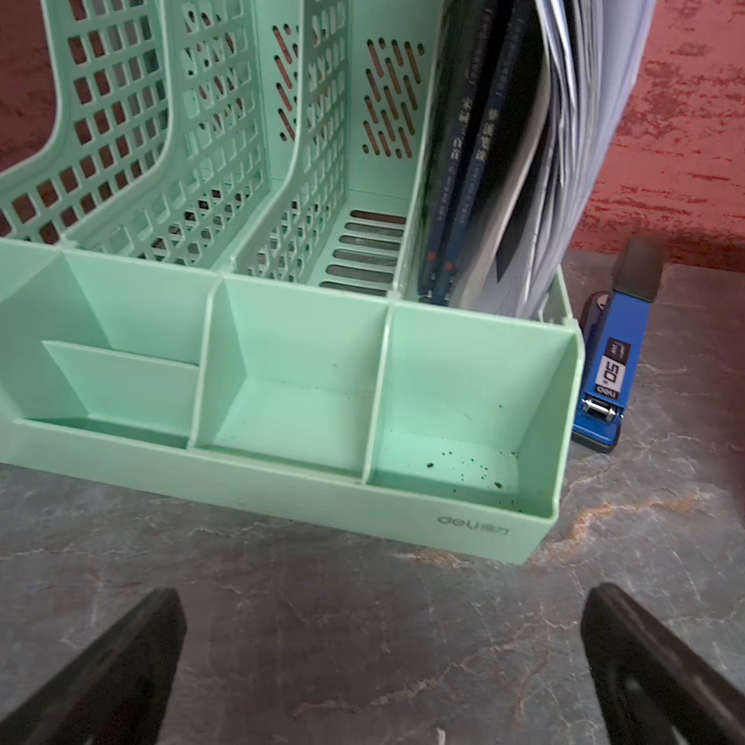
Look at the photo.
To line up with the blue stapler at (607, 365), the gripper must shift right.
